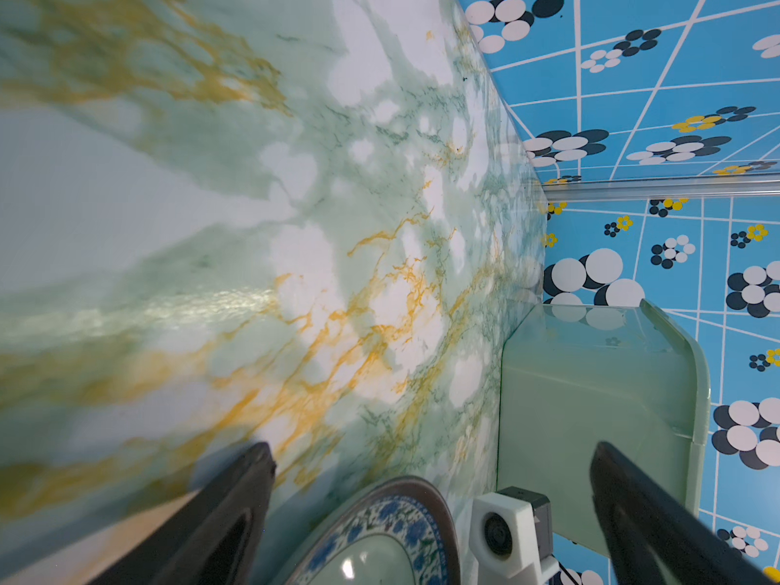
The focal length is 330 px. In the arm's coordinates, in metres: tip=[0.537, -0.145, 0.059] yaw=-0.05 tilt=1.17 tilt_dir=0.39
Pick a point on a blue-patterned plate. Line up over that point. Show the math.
Blue-patterned plate: at (400, 508)
Where the gripper would land: (307, 426)
Error right in the picture ≈ 0.040 m
Error up in the picture ≈ -0.051 m
Picture right, in the arm's axes = (cos(yaw), sin(yaw)) = (cos(-0.05), sin(-0.05)) = (0.999, -0.050)
Picture up, in the arm's axes = (-sin(yaw), cos(yaw)) = (0.050, 0.999)
Move = error right × picture right + error up × picture up = 0.040 × (0.999, -0.050) + (-0.051) × (0.050, 0.999) = (0.037, -0.053) m
Target = tip + move = (0.537, -0.145) + (0.037, -0.053) = (0.574, -0.198) m
Distance to move = √(0.037² + (-0.053)²) = 0.065 m
Lined up to begin with (within 0.02 m)? 0.065 ≥ 0.02, so no
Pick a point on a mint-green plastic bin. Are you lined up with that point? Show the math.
Mint-green plastic bin: at (605, 370)
Where the gripper would land: (307, 426)
Error right in the picture ≈ 0.300 m
Error up in the picture ≈ -0.061 m, ignoring height (the point only appears above the landing spot because of the viewpoint)
Picture right, in the arm's axes = (cos(yaw), sin(yaw)) = (cos(-0.05), sin(-0.05)) = (0.999, -0.050)
Picture up, in the arm's axes = (-sin(yaw), cos(yaw)) = (0.050, 0.999)
Move = error right × picture right + error up × picture up = 0.300 × (0.999, -0.050) + (-0.061) × (0.050, 0.999) = (0.297, -0.076) m
Target = tip + move = (0.537, -0.145) + (0.297, -0.076) = (0.834, -0.221) m
Distance to move = √(0.297² + (-0.076)²) = 0.307 m
Lined up (within 0.02 m)? 0.307 ≥ 0.02, so no
